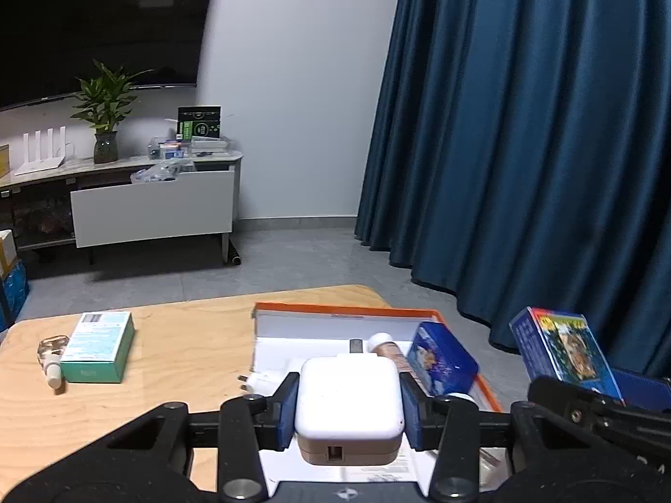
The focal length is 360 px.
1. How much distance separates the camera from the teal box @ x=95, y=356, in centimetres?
31.2 cm
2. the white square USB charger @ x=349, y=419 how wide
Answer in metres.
0.037 m
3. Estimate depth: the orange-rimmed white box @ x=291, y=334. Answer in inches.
17.2 in
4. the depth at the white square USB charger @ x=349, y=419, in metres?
0.119 m
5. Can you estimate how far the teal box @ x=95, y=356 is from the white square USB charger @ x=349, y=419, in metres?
0.333 m
